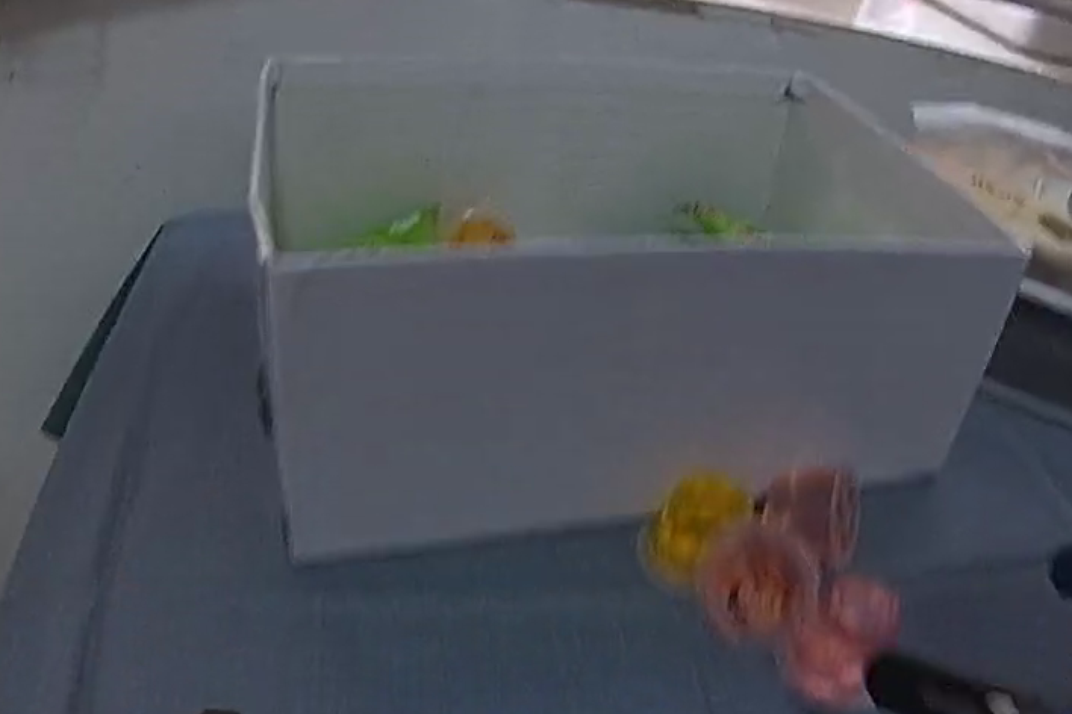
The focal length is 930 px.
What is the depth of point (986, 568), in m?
0.38
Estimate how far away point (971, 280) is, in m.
0.34
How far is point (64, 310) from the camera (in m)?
0.60
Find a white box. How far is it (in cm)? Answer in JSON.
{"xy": [618, 369], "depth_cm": 30.8}
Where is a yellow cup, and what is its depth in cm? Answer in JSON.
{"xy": [692, 521], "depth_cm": 33.8}
